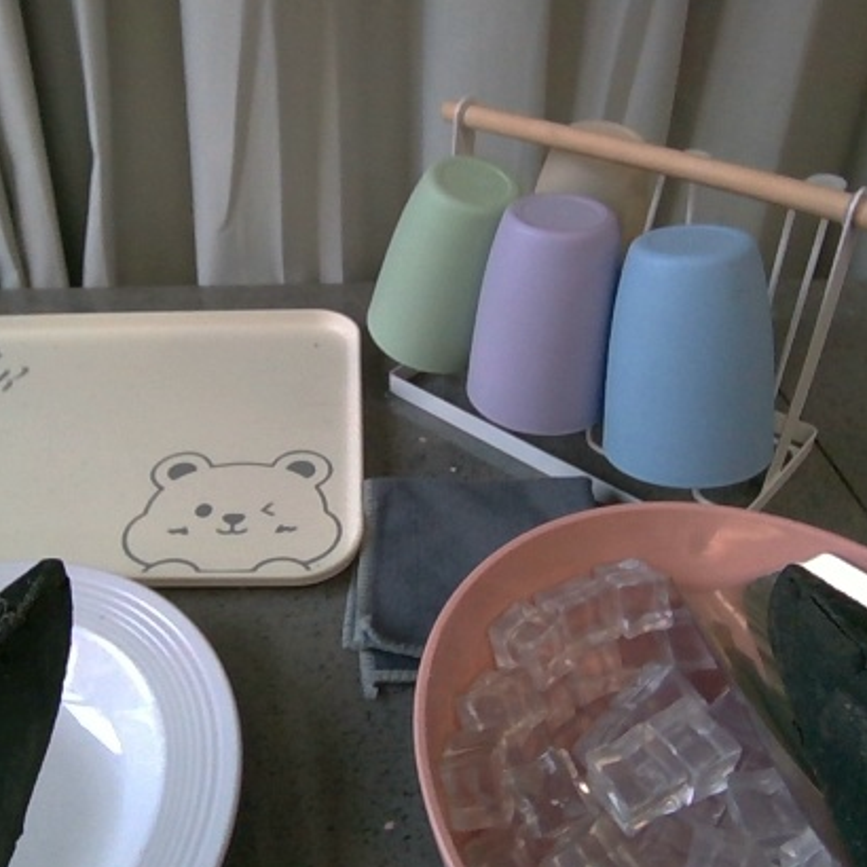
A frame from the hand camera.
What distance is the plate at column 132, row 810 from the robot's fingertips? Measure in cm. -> 25.9 cm
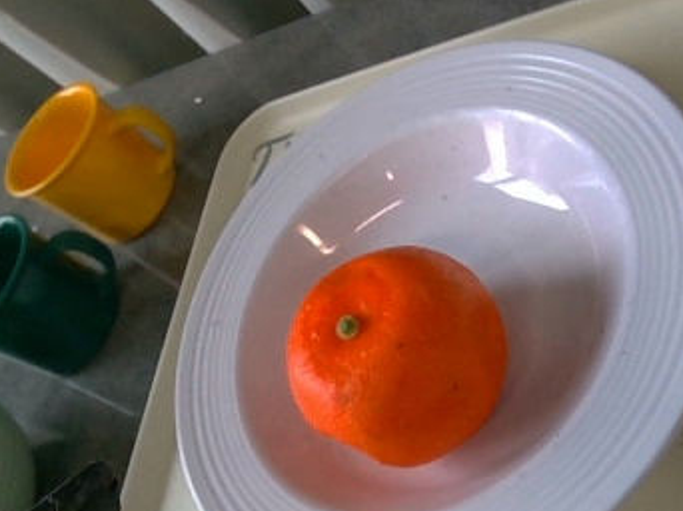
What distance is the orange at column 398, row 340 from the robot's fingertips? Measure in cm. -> 14.3 cm
